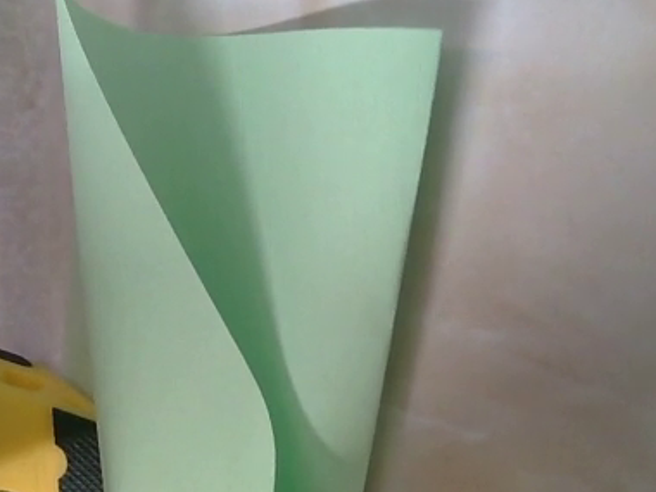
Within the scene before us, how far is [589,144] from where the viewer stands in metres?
0.074

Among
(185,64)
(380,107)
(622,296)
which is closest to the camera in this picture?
(622,296)

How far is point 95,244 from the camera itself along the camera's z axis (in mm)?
114

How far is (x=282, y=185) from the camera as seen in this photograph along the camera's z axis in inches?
3.99

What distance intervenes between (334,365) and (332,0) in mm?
51

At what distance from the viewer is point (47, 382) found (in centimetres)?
14.8

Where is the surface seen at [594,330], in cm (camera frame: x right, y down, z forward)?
(2.8, 0.9, 7.3)

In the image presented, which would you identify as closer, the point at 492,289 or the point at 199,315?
the point at 492,289

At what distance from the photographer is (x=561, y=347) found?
0.075 meters

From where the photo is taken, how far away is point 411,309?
0.089 metres

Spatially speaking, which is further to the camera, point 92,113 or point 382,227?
point 92,113

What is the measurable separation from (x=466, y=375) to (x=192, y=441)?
0.159 ft

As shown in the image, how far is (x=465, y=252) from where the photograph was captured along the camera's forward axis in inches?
3.30

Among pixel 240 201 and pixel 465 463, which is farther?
pixel 240 201

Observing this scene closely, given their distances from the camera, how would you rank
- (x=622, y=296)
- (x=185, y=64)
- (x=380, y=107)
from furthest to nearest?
(x=185, y=64)
(x=380, y=107)
(x=622, y=296)

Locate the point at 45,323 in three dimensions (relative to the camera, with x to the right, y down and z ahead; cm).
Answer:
(-7.2, 2.0, 16.6)

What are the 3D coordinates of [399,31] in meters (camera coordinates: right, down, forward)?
(0.009, -0.027, 0.091)

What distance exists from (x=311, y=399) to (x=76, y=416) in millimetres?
65

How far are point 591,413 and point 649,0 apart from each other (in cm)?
4.1

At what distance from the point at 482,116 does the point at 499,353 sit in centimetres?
2.8

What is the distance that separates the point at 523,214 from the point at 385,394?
3.0 cm

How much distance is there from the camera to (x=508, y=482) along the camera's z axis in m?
0.079

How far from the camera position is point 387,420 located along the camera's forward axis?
9.2 cm
